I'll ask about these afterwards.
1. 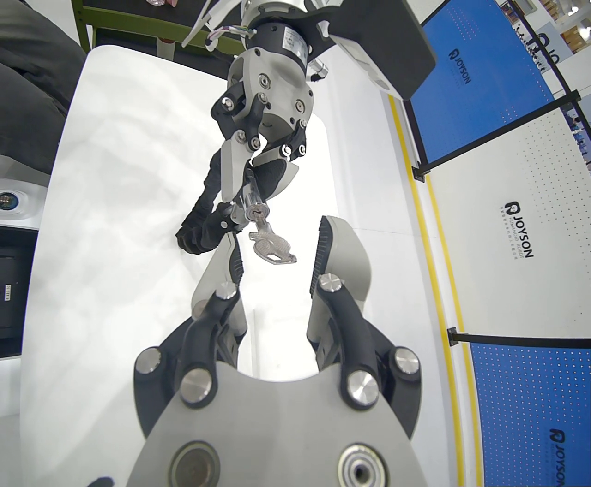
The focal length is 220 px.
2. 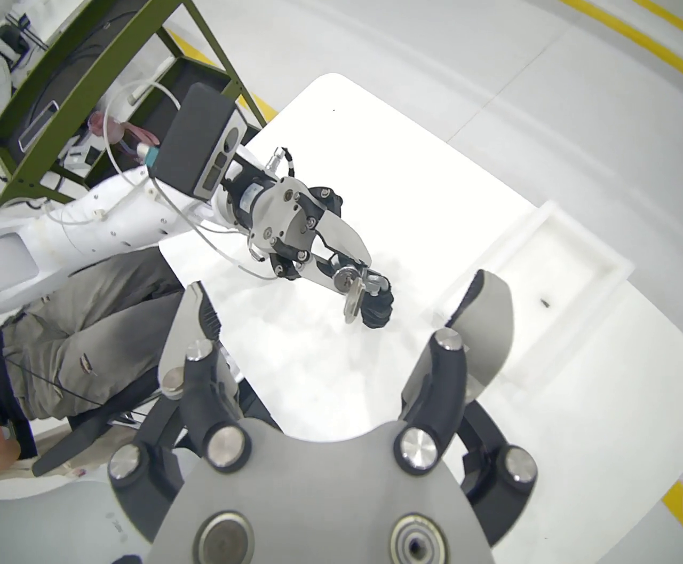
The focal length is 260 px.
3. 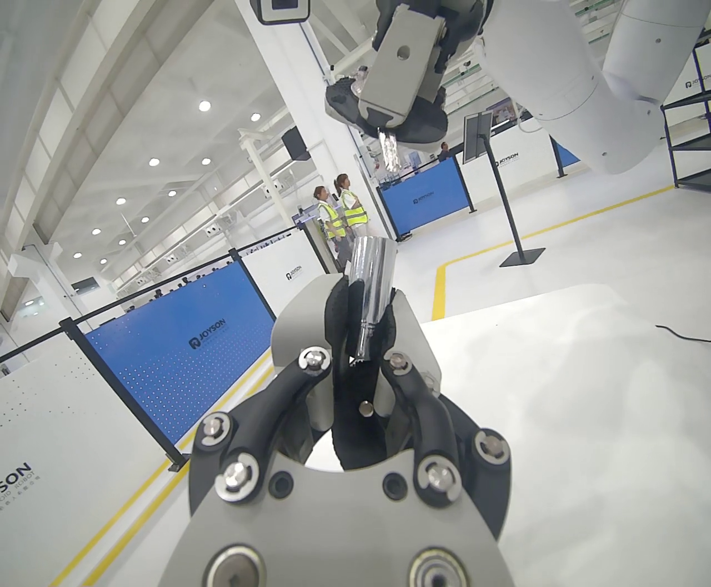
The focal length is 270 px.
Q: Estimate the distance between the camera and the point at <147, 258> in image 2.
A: 73.8 centimetres
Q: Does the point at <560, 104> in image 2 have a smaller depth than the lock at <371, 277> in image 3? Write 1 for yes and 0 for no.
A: 0
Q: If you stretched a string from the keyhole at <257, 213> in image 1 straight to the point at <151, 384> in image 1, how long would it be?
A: 12.0 centimetres
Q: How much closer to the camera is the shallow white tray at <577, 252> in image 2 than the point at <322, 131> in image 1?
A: 27.4 centimetres
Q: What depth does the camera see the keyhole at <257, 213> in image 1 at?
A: 16.5 centimetres
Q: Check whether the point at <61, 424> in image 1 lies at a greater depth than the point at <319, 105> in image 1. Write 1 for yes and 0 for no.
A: 0
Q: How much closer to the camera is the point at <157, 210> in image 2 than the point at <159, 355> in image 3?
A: 164.0 centimetres
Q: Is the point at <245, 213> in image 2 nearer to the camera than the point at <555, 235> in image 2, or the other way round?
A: the point at <245, 213> in image 2
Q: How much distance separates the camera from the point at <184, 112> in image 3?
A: 423.5 centimetres
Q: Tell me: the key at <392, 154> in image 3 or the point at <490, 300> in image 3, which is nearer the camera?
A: the key at <392, 154> in image 3
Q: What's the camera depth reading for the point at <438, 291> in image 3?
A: 243.1 centimetres
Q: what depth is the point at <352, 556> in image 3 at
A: 4.8 centimetres
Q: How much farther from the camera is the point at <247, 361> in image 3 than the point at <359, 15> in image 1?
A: 245.0 centimetres
